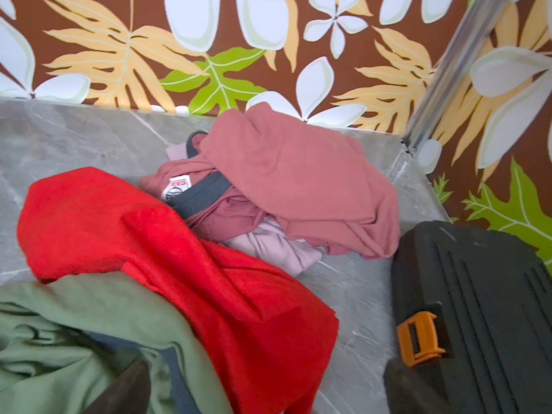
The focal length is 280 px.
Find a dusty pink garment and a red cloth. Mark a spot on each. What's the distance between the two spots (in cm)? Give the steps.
Dusty pink garment: at (297, 167), depth ≈ 32.0 cm
Red cloth: at (93, 225), depth ≈ 23.6 cm
Offset in the image plane ≈ 19.4 cm
Depth offset = 32.0 - 23.6 = 8.4 cm
Total distance = √(offset in the image plane² + depth offset²) = √(19.4² + 8.4²) = 21.1 cm
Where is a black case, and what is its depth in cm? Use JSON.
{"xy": [518, 380], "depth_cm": 20.4}
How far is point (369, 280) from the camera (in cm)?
32.4
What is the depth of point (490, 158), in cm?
40.0
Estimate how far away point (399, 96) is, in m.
0.52
